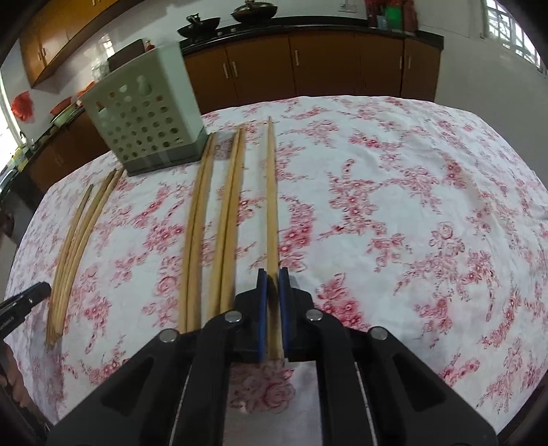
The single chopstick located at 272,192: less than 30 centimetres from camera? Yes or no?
yes
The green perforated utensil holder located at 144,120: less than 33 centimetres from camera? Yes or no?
yes
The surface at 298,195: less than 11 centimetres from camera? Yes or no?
no
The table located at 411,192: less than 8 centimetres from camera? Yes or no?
no
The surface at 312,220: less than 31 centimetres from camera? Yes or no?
yes
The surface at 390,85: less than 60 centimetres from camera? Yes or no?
no
